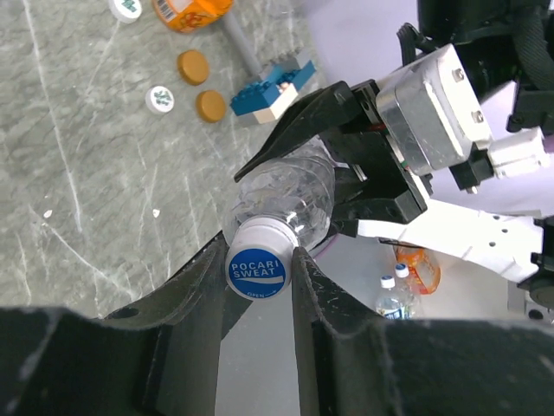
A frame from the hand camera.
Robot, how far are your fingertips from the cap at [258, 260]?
~0.010 m
